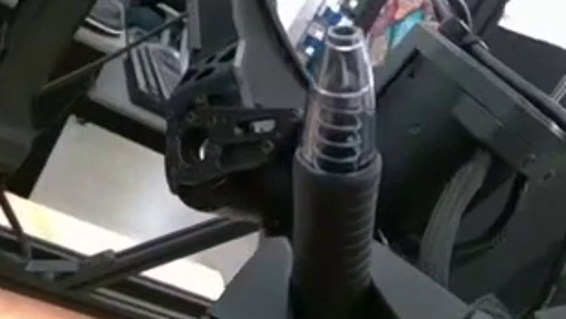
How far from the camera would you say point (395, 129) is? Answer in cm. About 22.2 cm
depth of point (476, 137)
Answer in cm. About 21.3 cm
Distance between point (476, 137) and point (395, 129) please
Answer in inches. About 1.1 in
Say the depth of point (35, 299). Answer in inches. About 21.0 in
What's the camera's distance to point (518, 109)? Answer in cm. About 20.9 cm
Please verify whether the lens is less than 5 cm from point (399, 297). No
